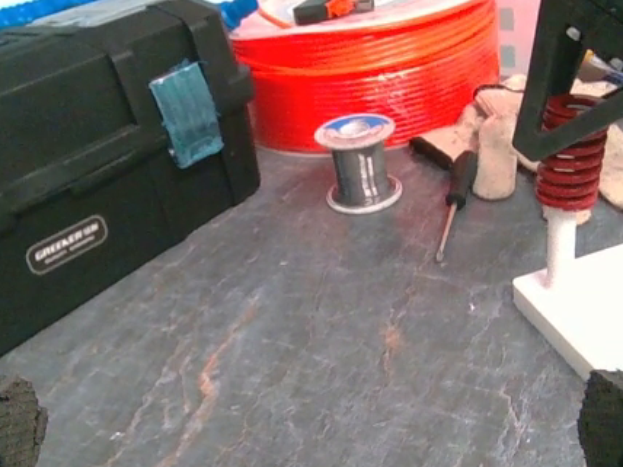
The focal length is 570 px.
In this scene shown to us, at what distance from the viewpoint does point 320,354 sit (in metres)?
0.341

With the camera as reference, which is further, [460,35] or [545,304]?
[460,35]

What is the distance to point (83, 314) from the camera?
42.3 cm

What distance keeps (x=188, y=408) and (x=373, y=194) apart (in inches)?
9.18

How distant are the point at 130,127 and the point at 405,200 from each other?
0.224 meters

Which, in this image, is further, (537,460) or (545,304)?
(545,304)

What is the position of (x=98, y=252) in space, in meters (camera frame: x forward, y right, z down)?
(0.426, -0.160, 0.014)

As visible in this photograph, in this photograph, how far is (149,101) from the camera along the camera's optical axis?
41.5 cm

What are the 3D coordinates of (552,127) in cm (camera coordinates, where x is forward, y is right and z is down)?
(25.9, 11.0, -4.9)

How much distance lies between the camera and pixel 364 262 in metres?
0.411

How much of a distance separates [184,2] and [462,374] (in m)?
0.343

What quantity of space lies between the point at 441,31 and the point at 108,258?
1.173ft

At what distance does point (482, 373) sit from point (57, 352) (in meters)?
0.282

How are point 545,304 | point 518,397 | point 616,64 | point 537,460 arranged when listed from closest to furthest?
point 616,64, point 537,460, point 518,397, point 545,304

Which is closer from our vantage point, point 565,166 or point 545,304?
point 565,166

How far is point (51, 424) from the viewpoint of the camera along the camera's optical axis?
33.6cm

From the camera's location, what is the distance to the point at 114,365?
37.0 centimetres

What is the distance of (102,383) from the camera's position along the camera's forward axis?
14.07 inches

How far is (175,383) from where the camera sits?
1.133ft

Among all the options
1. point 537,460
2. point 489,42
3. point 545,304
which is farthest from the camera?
point 489,42

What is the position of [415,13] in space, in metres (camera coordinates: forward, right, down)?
(0.510, 0.094, -0.198)

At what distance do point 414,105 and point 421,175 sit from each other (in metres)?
0.080

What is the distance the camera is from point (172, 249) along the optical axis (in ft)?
1.576
